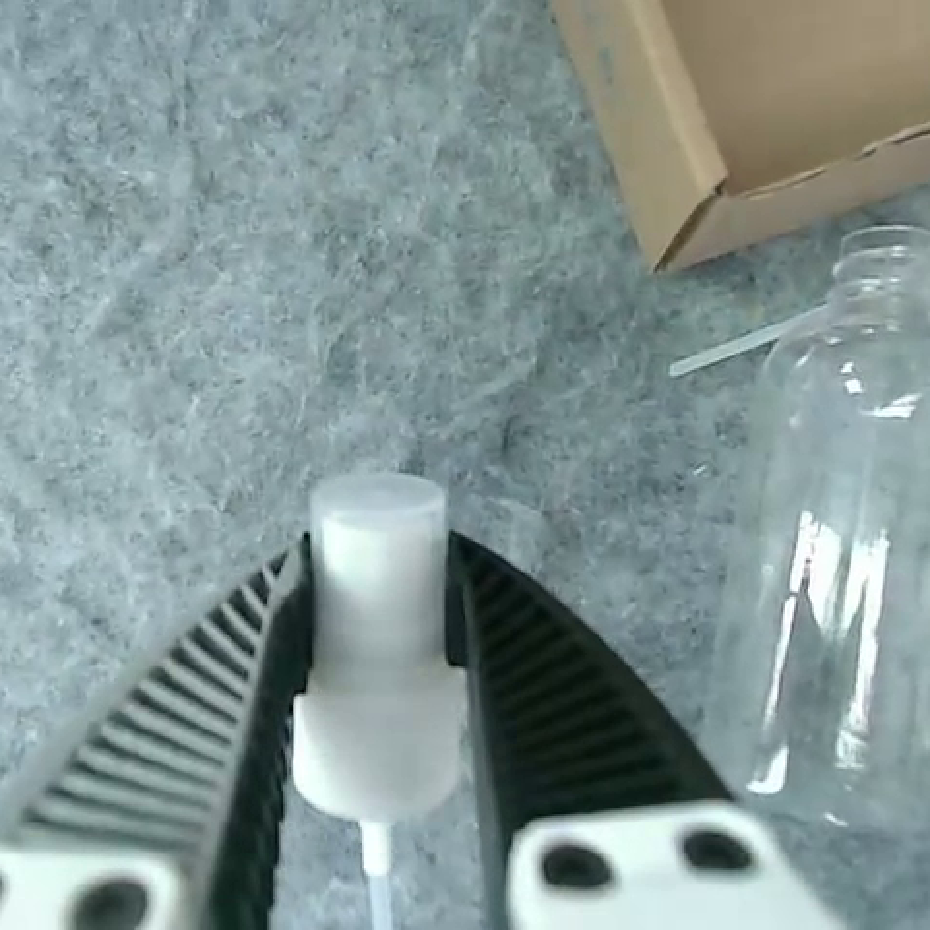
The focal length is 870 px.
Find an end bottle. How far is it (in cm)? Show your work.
Pixel: (855, 562)
Edges: (810, 819), (904, 226)
Size in the image = √((904 − 810)² + (819 − 226)²) = 600 px
Real size ≈ 12.7 cm
Distance = focal length × real size ÷ size in the image = 870 × 12.7 ÷ 600 = 18.4 cm
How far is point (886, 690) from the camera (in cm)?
18.2
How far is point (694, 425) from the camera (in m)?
0.193
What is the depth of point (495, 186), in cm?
19.6
